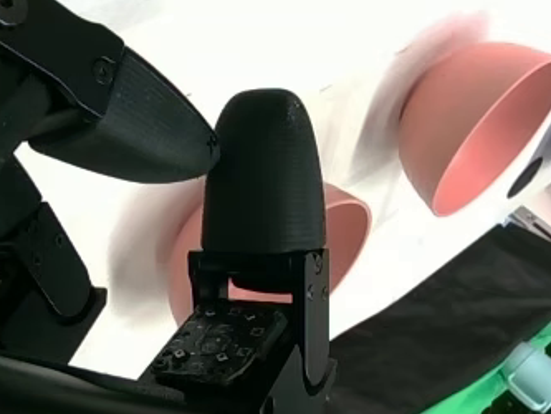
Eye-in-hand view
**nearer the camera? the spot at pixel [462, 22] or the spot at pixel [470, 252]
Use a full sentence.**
The spot at pixel [462, 22] and the spot at pixel [470, 252] differ in depth, and the closer of them is the spot at pixel [462, 22].

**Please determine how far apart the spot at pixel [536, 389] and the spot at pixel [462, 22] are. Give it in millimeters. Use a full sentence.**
distance from the spot at pixel [536, 389] to the spot at pixel [462, 22] is roughly 763mm

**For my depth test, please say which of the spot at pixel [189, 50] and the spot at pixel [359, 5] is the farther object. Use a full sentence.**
When the spot at pixel [189, 50] and the spot at pixel [359, 5] are compared by camera distance, the farther is the spot at pixel [359, 5].

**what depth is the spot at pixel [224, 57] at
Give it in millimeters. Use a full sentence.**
The distance from the camera to the spot at pixel [224, 57] is 283mm.

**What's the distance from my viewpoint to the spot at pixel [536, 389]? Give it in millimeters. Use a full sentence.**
The photo places the spot at pixel [536, 389] at a depth of 1004mm.

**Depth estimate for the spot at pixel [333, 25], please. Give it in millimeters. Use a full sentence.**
In camera coordinates, the spot at pixel [333, 25] has a depth of 326mm.

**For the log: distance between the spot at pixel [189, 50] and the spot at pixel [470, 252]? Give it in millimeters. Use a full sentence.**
The distance of the spot at pixel [189, 50] from the spot at pixel [470, 252] is about 871mm.

